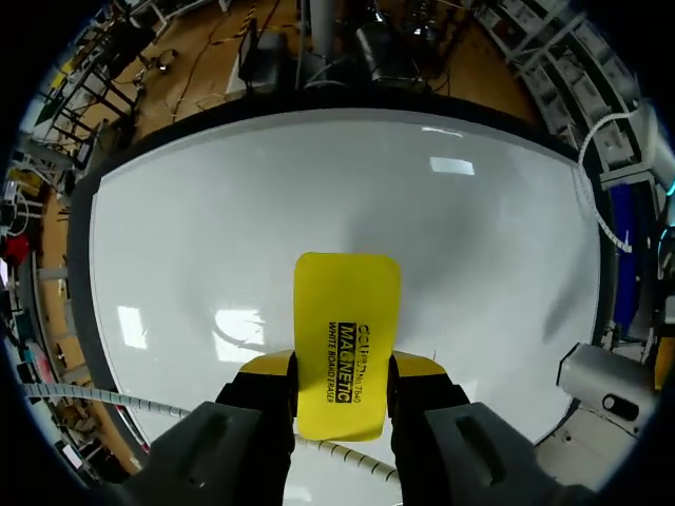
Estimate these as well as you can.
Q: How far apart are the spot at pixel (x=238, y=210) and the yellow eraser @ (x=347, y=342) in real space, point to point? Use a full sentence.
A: Between the spot at pixel (x=238, y=210) and the yellow eraser @ (x=347, y=342), the distance is 0.15 m.
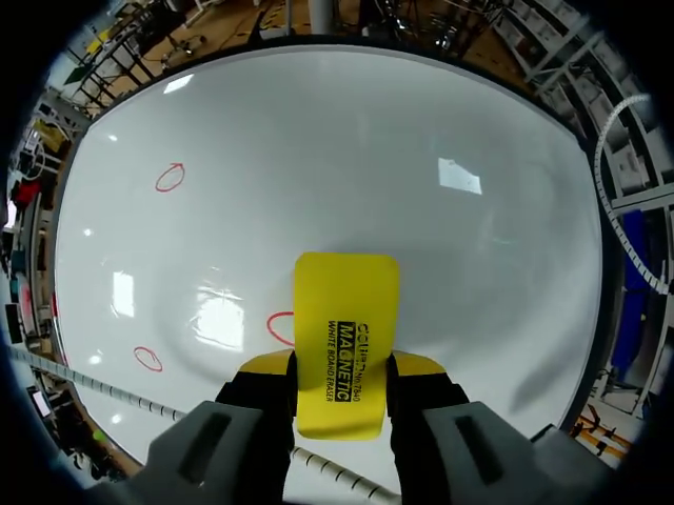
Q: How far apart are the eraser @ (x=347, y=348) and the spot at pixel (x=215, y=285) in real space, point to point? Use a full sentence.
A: Between the eraser @ (x=347, y=348) and the spot at pixel (x=215, y=285), the distance is 0.10 m.
